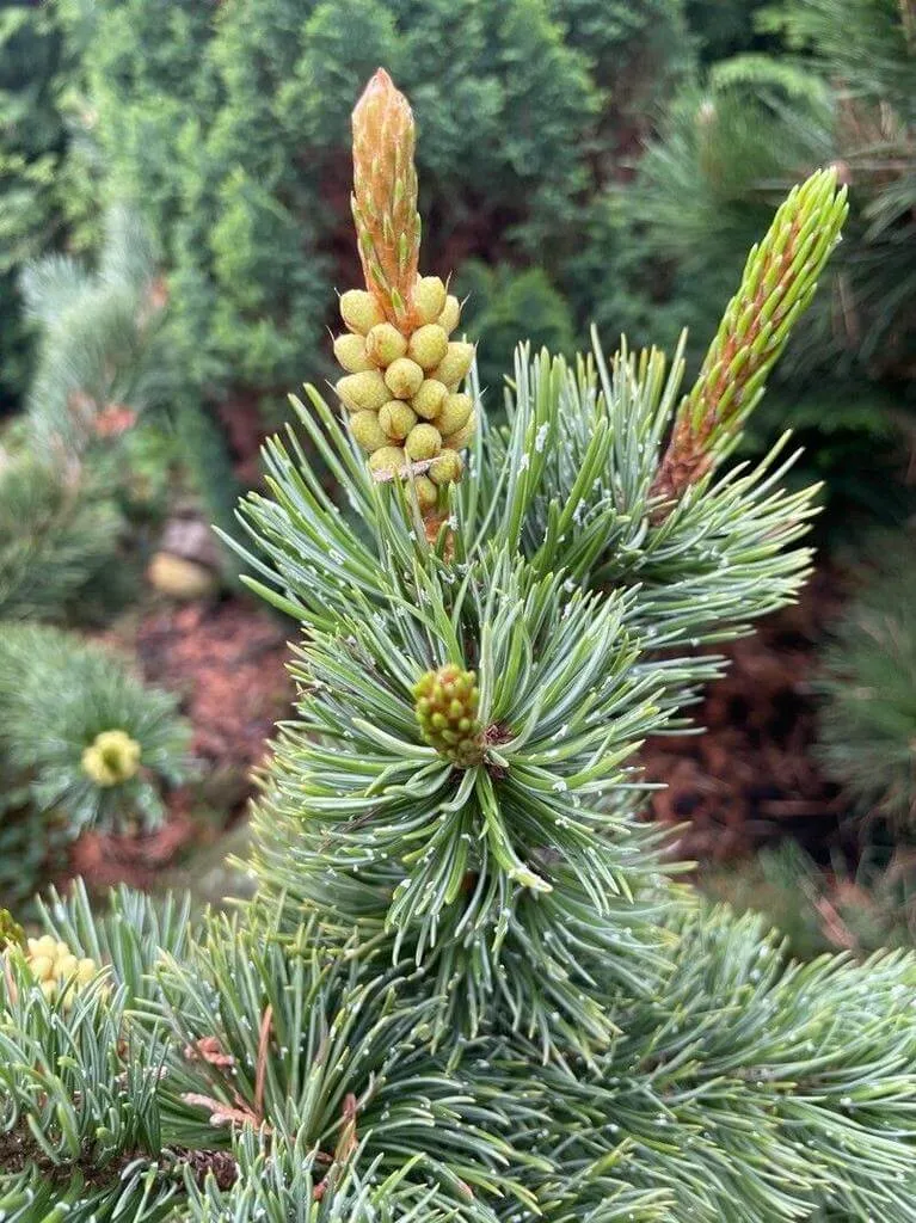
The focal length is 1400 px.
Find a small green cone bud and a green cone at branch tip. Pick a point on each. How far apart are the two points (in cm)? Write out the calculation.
Small green cone bud: pixel (450, 714), depth ~ 22.8 cm
Green cone at branch tip: pixel (752, 333), depth ~ 26.2 cm
Offset across the image ~ 8.9 cm
Depth offset = 26.2 - 22.8 = 3.4 cm
Distance = sqrt(offset across the image**2 + depth offset**2) = sqrt(8.9**2 + 3.4**2) = 9.5 cm
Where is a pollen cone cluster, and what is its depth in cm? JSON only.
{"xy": [400, 314], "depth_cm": 24.1}
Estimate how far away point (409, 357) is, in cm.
24.5
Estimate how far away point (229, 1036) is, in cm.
27.8
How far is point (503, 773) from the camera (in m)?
0.249
